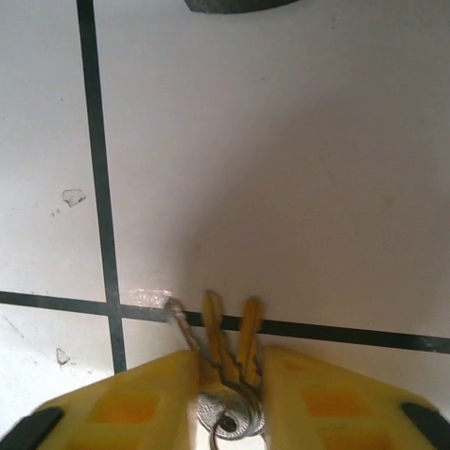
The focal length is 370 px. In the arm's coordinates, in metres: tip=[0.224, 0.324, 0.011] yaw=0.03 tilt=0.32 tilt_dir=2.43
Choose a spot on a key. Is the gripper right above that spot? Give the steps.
Key: at (250, 326)
Spot straight below the gripper: (228, 368)
Error right in the picture: about 0.005 m
Error up in the picture: about 0.012 m
Picture right, in the arm's axes = (cos(yaw), sin(yaw)) = (cos(0.03), sin(0.03)) = (1.000, 0.030)
Picture up, in the arm's axes = (-sin(yaw), cos(yaw)) = (-0.030, 1.000)
Move = error right * picture right + error up * picture up = 0.005 * (1.000, 0.030) + 0.012 * (-0.030, 1.000) = (0.005, 0.012) m
Target = tip + move = (0.224, 0.324) + (0.005, 0.012) = (0.229, 0.336) m
Distance to move = sqrt(0.005^2 + 0.012^2) = 0.013 m
Lined up (within 0.02 m)? 0.013 < 0.02, so yes
